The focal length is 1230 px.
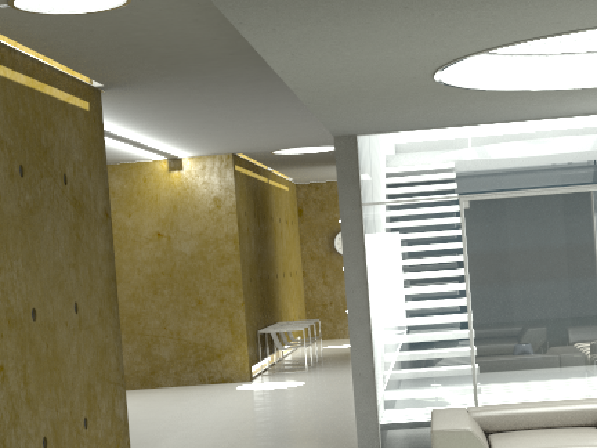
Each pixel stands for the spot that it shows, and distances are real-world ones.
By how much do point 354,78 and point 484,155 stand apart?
337 centimetres

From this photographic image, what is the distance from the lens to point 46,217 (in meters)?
9.02

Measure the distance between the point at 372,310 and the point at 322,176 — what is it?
546 inches

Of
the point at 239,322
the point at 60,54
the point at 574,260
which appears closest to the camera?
the point at 60,54

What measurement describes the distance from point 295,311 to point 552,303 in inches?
544

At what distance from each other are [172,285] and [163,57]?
866 cm

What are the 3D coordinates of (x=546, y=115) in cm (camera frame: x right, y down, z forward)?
(202, -88, 997)

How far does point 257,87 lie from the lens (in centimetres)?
1140

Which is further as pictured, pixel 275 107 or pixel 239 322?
pixel 239 322

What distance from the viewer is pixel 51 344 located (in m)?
8.87

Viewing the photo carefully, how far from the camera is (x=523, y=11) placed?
5.47 meters

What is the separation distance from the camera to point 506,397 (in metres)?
10.1

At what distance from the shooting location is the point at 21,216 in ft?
27.8

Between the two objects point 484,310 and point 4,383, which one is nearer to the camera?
point 4,383

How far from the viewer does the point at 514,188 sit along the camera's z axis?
10197 millimetres

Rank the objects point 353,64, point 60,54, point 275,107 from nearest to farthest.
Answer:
1. point 353,64
2. point 60,54
3. point 275,107

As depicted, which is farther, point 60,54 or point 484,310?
point 484,310

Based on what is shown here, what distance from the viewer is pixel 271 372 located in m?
18.8

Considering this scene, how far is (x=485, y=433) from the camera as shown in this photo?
27.0ft

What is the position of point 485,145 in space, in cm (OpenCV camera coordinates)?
(156, -65, 1023)

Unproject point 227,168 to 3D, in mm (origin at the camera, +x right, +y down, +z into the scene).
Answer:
(-1020, -797, 17719)

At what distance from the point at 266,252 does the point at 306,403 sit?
6210 millimetres

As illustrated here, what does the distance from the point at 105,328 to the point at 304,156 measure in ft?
30.7
